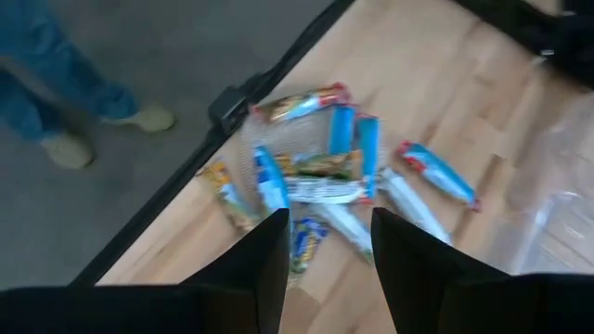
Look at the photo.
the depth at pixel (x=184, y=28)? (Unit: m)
1.463 metres.
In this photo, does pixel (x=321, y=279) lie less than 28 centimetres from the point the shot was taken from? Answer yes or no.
No.
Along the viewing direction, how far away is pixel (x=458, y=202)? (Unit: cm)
41.4 centimetres.
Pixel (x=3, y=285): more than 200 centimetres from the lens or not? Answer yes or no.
No.
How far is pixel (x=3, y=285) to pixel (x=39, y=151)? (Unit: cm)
50.8 centimetres.
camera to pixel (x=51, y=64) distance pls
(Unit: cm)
93.7 centimetres.
